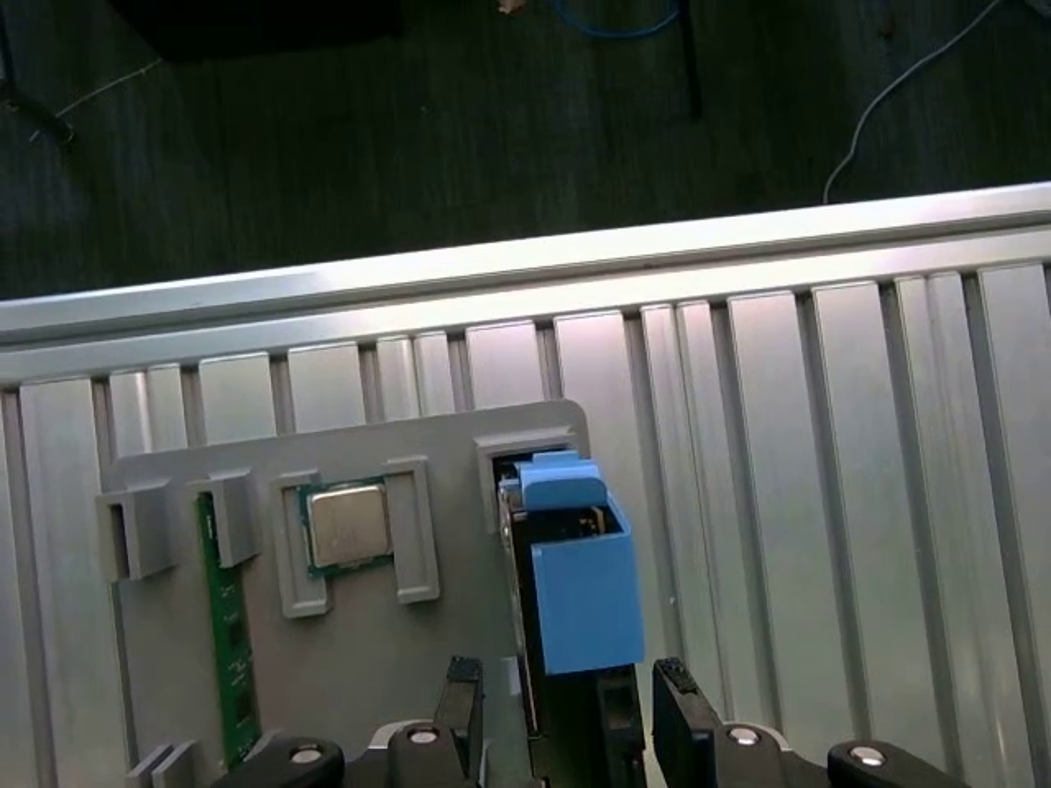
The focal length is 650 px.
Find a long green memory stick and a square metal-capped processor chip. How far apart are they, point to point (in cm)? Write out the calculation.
Long green memory stick: pixel (235, 677), depth ≈ 25.8 cm
Square metal-capped processor chip: pixel (345, 516), depth ≈ 26.8 cm
Difference in the image plane ≈ 7.6 cm
Depth difference = 26.8 − 25.8 = 1.0 cm
Total distance = √(difference in the image plane² + depth difference²) = √(7.6² + 1.0²) = 7.7 cm
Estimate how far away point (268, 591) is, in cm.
27.5
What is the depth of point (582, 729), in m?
0.133
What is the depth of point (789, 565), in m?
0.290
